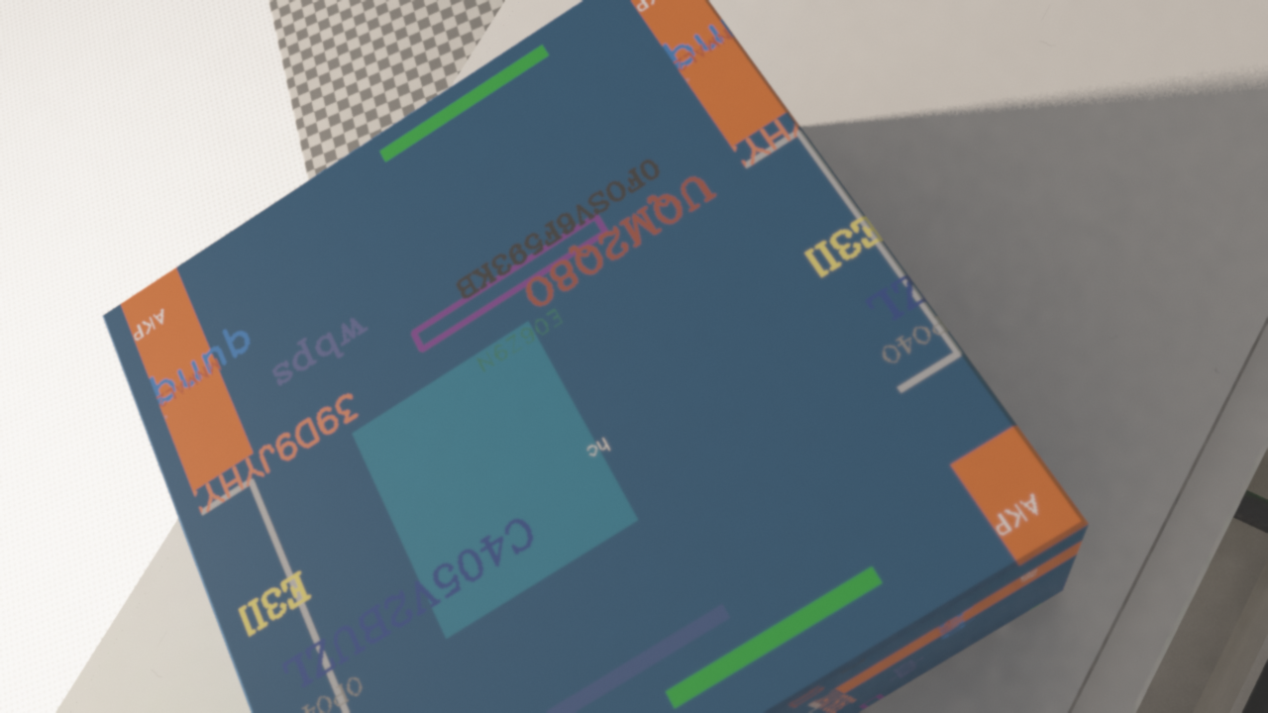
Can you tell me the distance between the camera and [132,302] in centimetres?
24.7

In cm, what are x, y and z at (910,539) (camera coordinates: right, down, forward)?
(4.3, 2.8, 19.2)

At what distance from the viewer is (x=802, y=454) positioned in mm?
201

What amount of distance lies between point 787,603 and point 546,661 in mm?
41

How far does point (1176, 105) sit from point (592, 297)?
0.503 feet

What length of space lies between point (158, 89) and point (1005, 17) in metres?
1.860

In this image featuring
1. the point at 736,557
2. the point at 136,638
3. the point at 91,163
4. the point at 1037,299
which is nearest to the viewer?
the point at 736,557

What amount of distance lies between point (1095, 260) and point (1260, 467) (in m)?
0.259

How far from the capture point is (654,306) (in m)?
0.216

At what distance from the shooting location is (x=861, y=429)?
0.199 m

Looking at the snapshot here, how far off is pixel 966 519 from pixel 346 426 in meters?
0.110

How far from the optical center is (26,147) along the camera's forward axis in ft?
6.451

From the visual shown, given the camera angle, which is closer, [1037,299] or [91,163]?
[1037,299]

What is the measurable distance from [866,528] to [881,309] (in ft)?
0.120

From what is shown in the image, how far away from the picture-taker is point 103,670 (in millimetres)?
312

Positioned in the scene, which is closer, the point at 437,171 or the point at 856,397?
the point at 856,397

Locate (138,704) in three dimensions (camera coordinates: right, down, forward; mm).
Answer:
(-123, 87, 307)

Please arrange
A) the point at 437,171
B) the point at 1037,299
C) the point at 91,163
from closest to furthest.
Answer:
the point at 437,171, the point at 1037,299, the point at 91,163

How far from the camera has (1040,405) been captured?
10.64 inches

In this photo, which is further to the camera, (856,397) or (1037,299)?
(1037,299)

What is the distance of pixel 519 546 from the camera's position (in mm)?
209

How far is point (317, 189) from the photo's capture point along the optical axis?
9.57 inches

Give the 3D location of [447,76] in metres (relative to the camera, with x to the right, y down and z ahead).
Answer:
(-0.147, -0.221, 0.971)
